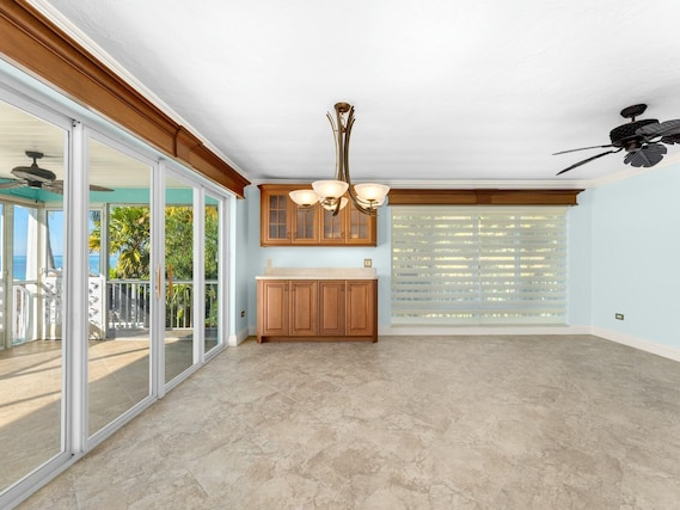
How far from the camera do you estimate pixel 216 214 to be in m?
4.33

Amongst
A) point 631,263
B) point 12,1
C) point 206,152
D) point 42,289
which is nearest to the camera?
point 12,1

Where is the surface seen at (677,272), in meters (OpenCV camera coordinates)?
(4.18, 0.22, 3.74)

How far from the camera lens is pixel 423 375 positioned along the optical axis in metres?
3.37

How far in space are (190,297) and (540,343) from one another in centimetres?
481

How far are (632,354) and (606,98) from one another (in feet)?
11.4

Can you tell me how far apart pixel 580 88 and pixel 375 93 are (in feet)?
4.84

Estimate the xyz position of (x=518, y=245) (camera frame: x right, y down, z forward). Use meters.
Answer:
(2.95, -0.16, 5.11)

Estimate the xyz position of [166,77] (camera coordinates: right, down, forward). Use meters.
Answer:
(-1.16, -1.20, 2.20)

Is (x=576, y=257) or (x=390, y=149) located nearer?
(x=390, y=149)

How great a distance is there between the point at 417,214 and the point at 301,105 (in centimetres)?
311

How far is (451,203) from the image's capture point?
504 centimetres

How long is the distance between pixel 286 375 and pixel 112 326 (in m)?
1.64

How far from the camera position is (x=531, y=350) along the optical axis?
4.22 meters

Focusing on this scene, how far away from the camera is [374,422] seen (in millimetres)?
2439

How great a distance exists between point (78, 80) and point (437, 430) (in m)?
3.17

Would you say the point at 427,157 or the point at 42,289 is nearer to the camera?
the point at 42,289

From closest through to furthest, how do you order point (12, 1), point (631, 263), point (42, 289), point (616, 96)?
1. point (12, 1)
2. point (42, 289)
3. point (616, 96)
4. point (631, 263)

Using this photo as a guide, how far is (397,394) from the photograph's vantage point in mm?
2919

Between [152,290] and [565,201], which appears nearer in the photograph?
[152,290]

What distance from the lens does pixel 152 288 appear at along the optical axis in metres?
2.84

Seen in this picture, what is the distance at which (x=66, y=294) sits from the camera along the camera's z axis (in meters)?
2.04

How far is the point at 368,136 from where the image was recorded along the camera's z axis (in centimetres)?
322
